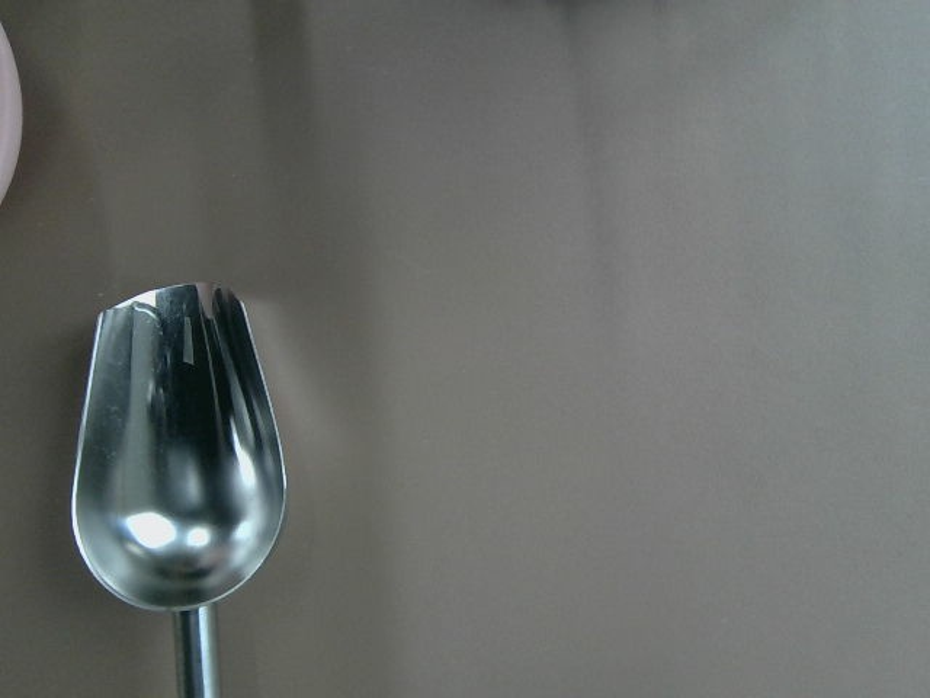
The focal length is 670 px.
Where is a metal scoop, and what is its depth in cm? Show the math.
Position in the image: (179, 473)
Edges: (74, 477), (284, 500)
Apparent size = sqrt((284 - 74)^2 + (500 - 477)^2) = 211 px
Real size ≈ 9.3 cm
Distance = focal length * real size / apparent size = 670 * 9.3 / 211 = 29.5 cm
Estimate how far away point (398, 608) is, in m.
0.338
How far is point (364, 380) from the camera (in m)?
0.332
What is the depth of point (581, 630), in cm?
33.8
